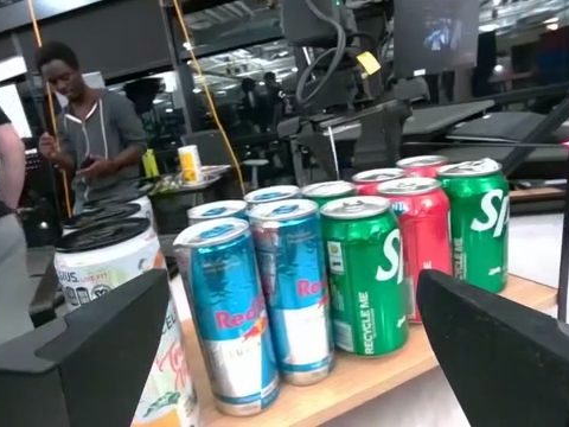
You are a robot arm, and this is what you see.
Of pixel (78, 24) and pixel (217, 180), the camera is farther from pixel (78, 24).
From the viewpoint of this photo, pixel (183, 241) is 0.8 feet away.
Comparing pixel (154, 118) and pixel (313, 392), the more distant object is pixel (154, 118).
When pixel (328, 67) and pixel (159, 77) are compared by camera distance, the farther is pixel (159, 77).
